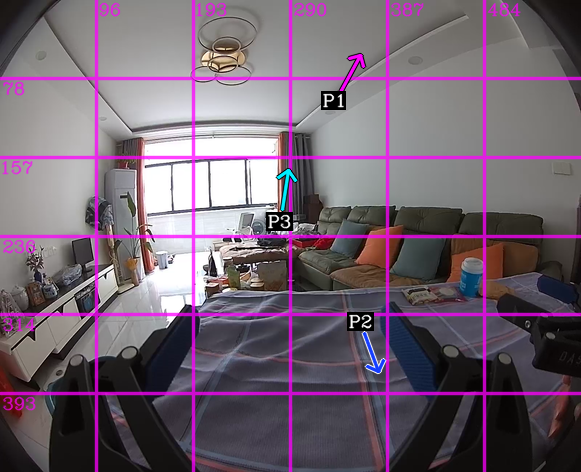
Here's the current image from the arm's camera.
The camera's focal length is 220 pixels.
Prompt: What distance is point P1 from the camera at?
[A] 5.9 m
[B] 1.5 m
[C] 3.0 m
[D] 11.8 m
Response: B

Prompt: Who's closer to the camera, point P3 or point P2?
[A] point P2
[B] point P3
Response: A

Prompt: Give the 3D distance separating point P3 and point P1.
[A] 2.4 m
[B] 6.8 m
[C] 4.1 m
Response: A

